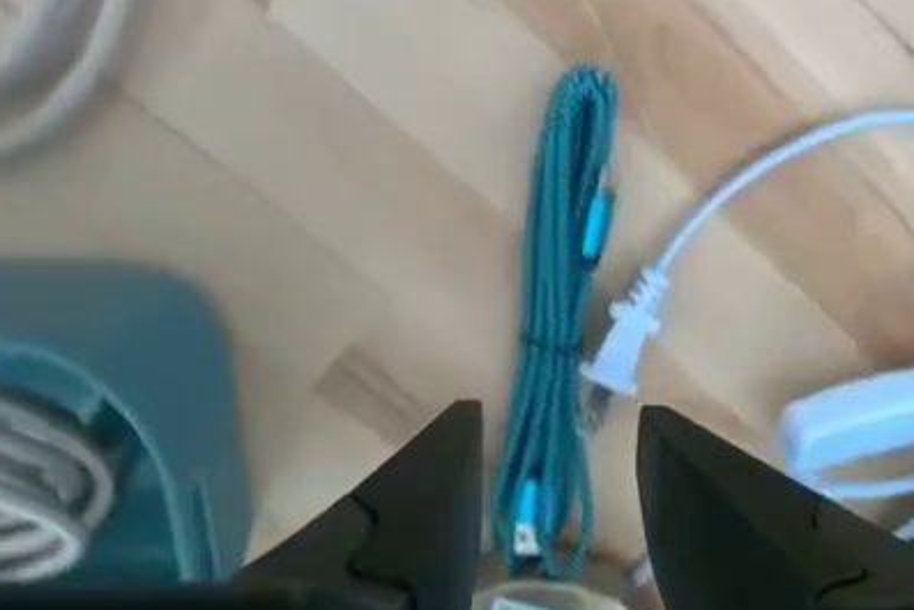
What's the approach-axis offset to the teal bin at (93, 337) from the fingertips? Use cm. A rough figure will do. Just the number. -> 7
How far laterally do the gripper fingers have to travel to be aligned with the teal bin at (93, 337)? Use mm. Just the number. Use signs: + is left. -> 109
